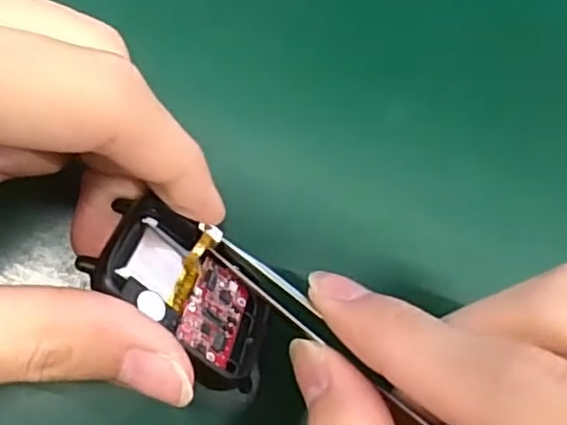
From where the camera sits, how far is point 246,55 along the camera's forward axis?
0.241m

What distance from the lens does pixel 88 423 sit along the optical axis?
0.150 m

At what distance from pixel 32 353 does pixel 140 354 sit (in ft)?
0.069

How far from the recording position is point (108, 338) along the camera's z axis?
0.388 feet

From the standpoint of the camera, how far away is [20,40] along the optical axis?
104 mm

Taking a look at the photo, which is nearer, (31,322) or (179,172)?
(31,322)

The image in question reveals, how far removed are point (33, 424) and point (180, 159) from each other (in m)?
0.076

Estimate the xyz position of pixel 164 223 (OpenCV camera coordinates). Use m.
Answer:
(-0.031, 0.003, 0.156)

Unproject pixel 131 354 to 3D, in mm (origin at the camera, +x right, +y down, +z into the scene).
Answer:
(-31, 28, 121)

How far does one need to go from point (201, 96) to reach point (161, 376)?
0.141 metres

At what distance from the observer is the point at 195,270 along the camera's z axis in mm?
153

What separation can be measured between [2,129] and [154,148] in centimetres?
3.3

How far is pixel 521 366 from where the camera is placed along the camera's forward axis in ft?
0.379

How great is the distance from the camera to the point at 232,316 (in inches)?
5.99

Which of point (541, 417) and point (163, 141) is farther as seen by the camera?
point (163, 141)

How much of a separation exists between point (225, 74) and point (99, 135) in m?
0.130

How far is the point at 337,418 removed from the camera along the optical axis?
5.16 inches

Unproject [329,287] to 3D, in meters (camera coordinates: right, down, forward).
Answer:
(0.010, 0.018, 0.148)

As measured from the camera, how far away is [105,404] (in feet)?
0.499
